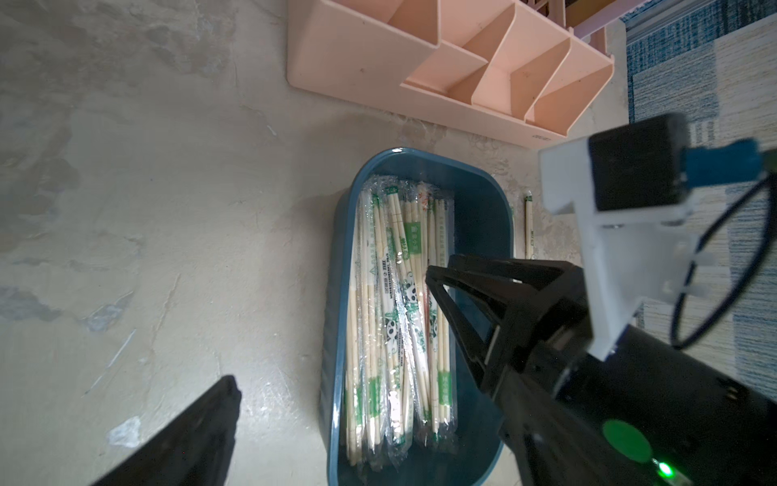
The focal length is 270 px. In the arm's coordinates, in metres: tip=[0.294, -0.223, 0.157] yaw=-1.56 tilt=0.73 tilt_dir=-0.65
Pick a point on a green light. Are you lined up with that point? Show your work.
Green light: at (665, 470)
Spot straight below the gripper: (293, 318)
Offset right in the picture: about 0.108 m
Offset up in the picture: about -0.035 m
Picture right, in the arm's axes = (cos(yaw), sin(yaw)) = (cos(-1.56), sin(-1.56)) = (0.011, -1.000)
Picture up, in the arm's axes = (-sin(yaw), cos(yaw)) = (1.000, 0.011)
Move = offset right * picture right + offset up * picture up = 0.108 * (0.011, -1.000) + (-0.035) * (1.000, 0.011) = (-0.034, -0.108) m
Goal = tip + move = (0.294, -0.223) + (-0.034, -0.108) = (0.260, -0.331) m
Distance to move = sqrt((-0.034)^2 + (-0.108)^2) = 0.113 m
Lined up (within 0.02 m)? 0.113 >= 0.02, so no
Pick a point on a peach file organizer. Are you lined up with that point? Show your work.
Peach file organizer: at (476, 66)
Spot straight below the gripper: (293, 318)
Offset right in the picture: about 0.137 m
Offset up in the picture: about 0.202 m
Picture right, in the arm's axes = (cos(yaw), sin(yaw)) = (cos(-1.56), sin(-1.56)) = (0.011, -1.000)
Picture up, in the arm's axes = (-sin(yaw), cos(yaw)) = (1.000, 0.011)
Move = offset right * picture right + offset up * picture up = 0.137 * (0.011, -1.000) + 0.202 * (1.000, 0.011) = (0.204, -0.135) m
Goal = tip + move = (0.294, -0.223) + (0.204, -0.135) = (0.498, -0.358) m
Distance to move = sqrt(0.204^2 + (-0.135)^2) = 0.245 m
Lined up (within 0.02 m)? 0.245 >= 0.02, so no
